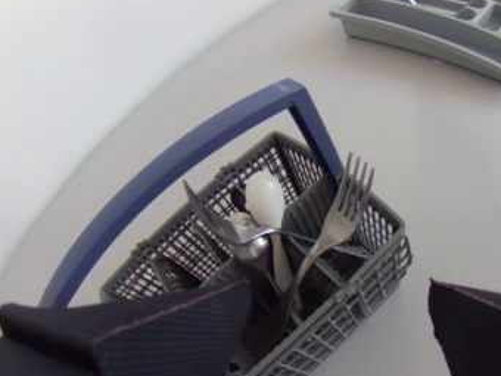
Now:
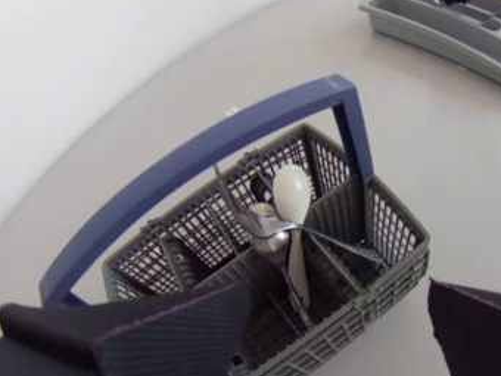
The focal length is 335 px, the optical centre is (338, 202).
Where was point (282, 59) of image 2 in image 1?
[262, 74]
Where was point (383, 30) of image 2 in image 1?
[358, 34]
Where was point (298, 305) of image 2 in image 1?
[290, 310]
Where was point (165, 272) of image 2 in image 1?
[161, 291]
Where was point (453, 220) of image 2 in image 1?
[438, 215]
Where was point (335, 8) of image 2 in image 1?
[311, 17]
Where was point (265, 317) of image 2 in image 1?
[259, 328]
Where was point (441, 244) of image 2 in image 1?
[428, 240]
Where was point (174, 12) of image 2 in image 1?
[154, 39]
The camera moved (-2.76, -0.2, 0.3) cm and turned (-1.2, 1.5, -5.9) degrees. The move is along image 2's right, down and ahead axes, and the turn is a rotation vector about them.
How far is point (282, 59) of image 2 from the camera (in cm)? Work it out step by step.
In image 1: (262, 74)
Lens distortion: too large to triangulate
Depth by eye ≈ 54.8 cm
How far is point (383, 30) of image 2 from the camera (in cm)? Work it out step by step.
In image 1: (358, 34)
Lens distortion: too large to triangulate
Depth by eye ≈ 54.8 cm
